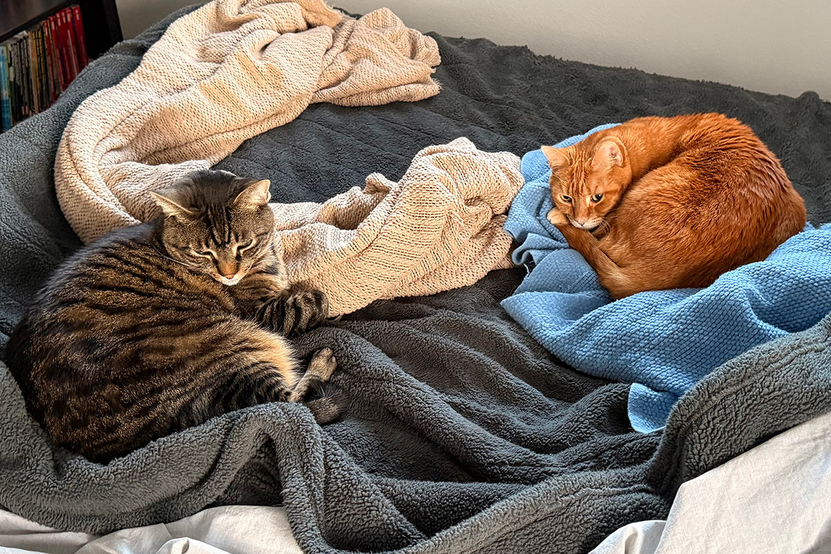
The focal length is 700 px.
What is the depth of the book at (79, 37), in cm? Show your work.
Opposite edges: (74, 6), (84, 67)
Physical size ≈ 24.1 cm
Size in the image = √((84 − 74)² + (67 − 6)²) = 62 px
Depth = focal length × physical size / size in the image = 700 × 24.1 / 62 = 272.1 cm
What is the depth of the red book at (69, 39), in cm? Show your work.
Opposite edges: (63, 9), (73, 79)
Physical size ≈ 27.0 cm
Size in the image = √((73 − 63)² + (79 − 9)²) = 71 px
Depth = focal length × physical size / size in the image = 700 × 27.0 / 71 = 266.2 cm
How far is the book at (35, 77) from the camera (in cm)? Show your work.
Opposite edges: (31, 30), (37, 113)
Physical size ≈ 30.5 cm
Size in the image = √((37 − 31)² + (113 − 30)²) = 83 px
Depth = focal length × physical size / size in the image = 700 × 30.5 / 83 = 257.2 cm
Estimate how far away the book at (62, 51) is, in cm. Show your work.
Opposite edges: (56, 13), (68, 85)
Physical size ≈ 27.7 cm
Size in the image = √((68 − 56)² + (85 − 13)²) = 73 px
Depth = focal length × physical size / size in the image = 700 × 27.7 / 73 = 265.6 cm
